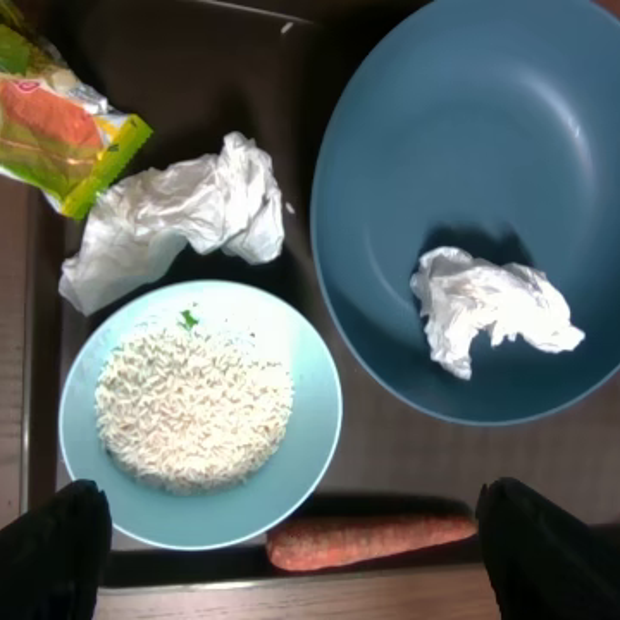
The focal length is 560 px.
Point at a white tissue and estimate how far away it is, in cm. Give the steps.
Pixel: (479, 295)
Edges: (427, 321), (550, 285)
Apparent size = sqrt((550 - 427)^2 + (321 - 285)^2) = 128 px
Real size: about 6.2 cm
Depth = focal length * real size / apparent size = 560 * 6.2 / 128 = 27.1 cm
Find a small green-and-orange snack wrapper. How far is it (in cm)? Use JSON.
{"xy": [4, 111], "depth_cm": 20.4}
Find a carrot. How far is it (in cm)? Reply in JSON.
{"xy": [310, 543], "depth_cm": 28.6}
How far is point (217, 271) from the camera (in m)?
0.28
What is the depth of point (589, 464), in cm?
35.4
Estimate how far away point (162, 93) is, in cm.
25.6
